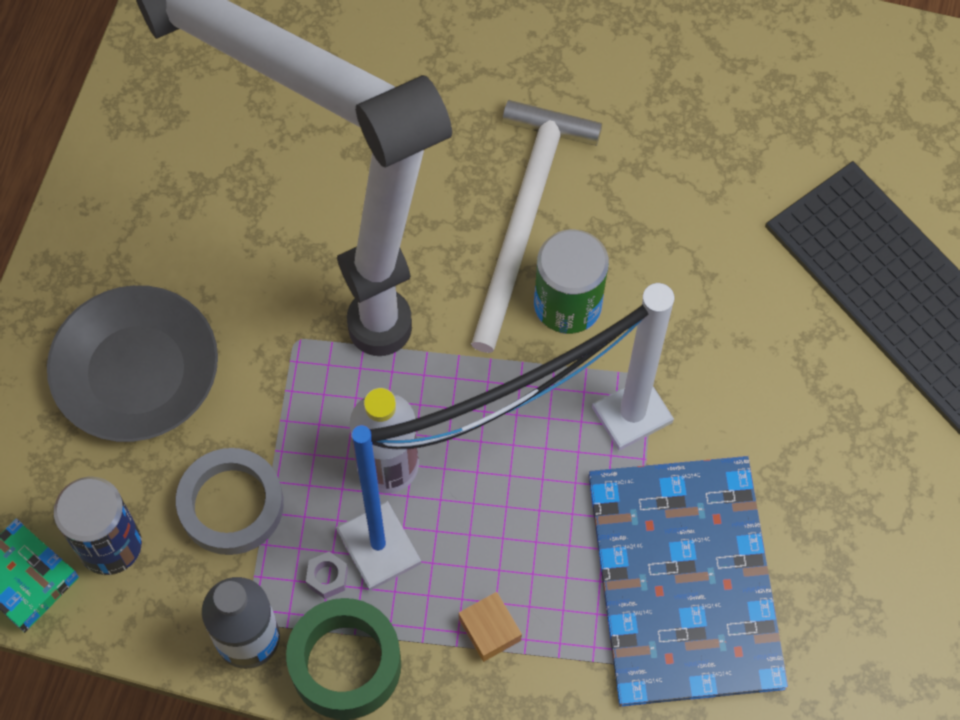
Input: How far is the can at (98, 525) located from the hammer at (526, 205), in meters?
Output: Looks like 0.59 metres.
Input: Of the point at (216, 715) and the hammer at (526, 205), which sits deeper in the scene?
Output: The point at (216, 715) is further.
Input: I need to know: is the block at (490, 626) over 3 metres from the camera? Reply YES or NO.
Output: NO
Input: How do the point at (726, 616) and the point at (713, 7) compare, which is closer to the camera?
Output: The nearer one is the point at (726, 616).
